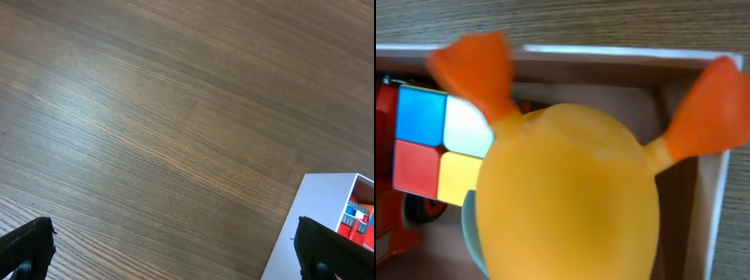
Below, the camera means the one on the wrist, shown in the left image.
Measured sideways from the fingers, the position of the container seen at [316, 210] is 16 centimeters right.
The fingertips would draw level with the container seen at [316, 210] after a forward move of 16 centimeters.
